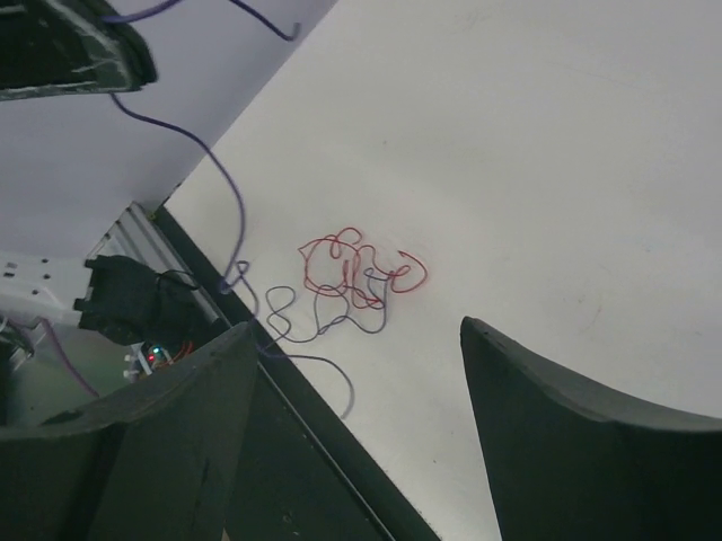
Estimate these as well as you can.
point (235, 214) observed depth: 63.1 centimetres.
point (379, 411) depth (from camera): 42.5 centimetres.
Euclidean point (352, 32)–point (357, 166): 26.0 centimetres.
